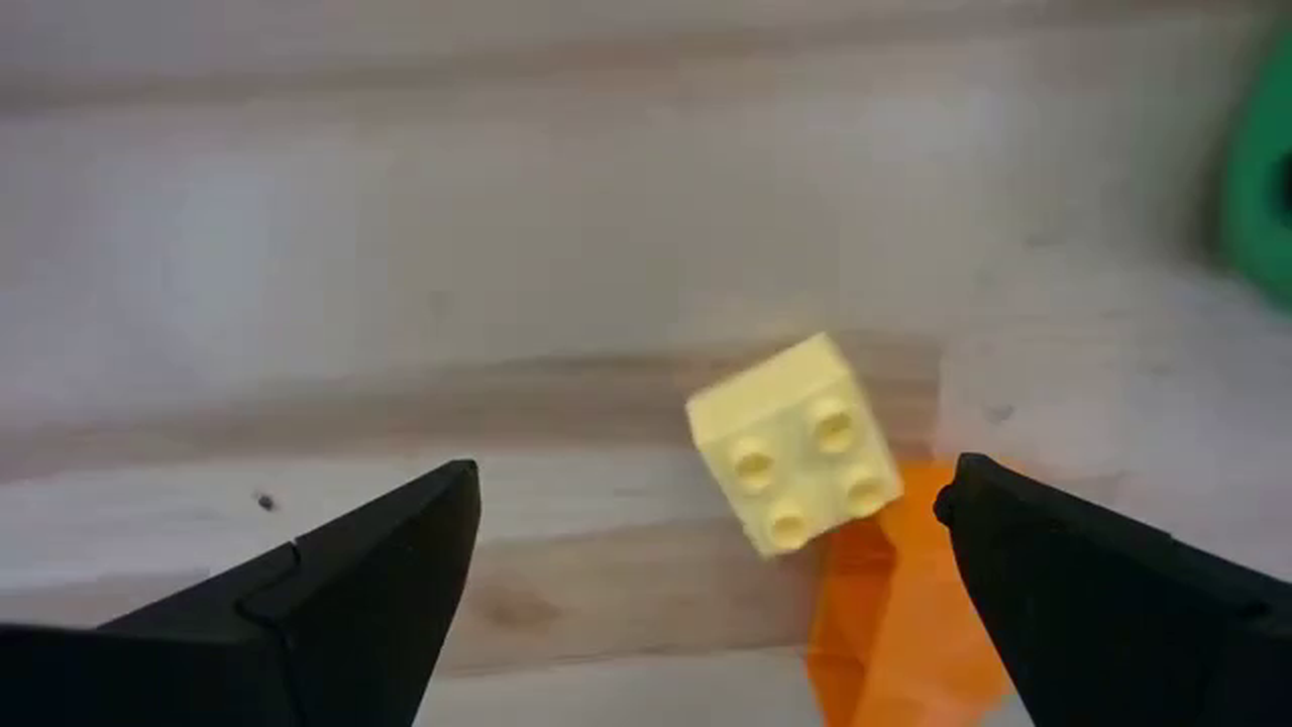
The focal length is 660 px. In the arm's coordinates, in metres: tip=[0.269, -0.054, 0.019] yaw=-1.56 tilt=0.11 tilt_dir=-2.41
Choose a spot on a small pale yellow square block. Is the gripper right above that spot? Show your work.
Small pale yellow square block: at (788, 435)
Going straight down, the gripper lands at: (703, 449)
Gap right in the image ≈ 0.016 m
Gap up in the image ≈ 0.002 m
Image right, in the arm's axes = (cos(yaw), sin(yaw)) = (cos(-1.56), sin(-1.56)) = (0.011, -1.000)
Image up, in the arm's axes = (-sin(yaw), cos(yaw)) = (1.000, 0.011)
Move = gap right × image right + gap up × image up = 0.016 × (0.011, -1.000) + 0.002 × (1.000, 0.011) = (0.002, -0.016) m
New position = tip + move = (0.269, -0.054) + (0.002, -0.016) = (0.271, -0.070) m
Distance to move = √(0.002² + (-0.016)²) = 0.016 m
Lined up (within 0.02 m)? 0.016 < 0.02, so yes
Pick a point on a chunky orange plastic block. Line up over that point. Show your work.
Chunky orange plastic block: at (903, 663)
Going straight down, the gripper lands at: (703, 449)
Gap right in the image ≈ 0.040 m
Gap up in the image ≈ -0.044 m
Image right, in the arm's axes = (cos(yaw), sin(yaw)) = (cos(-1.56), sin(-1.56)) = (0.011, -1.000)
Image up, in the arm's axes = (-sin(yaw), cos(yaw)) = (1.000, 0.011)
Move = gap right × image right + gap up × image up = 0.040 × (0.011, -1.000) + (-0.044) × (1.000, 0.011) = (-0.044, -0.040) m
New position = tip + move = (0.269, -0.054) + (-0.044, -0.040) = (0.225, -0.094) m
Distance to move = √((-0.044)² + (-0.040)²) = 0.059 m
Lined up before the move (within 0.02 m)? 0.059 ≥ 0.02, so no
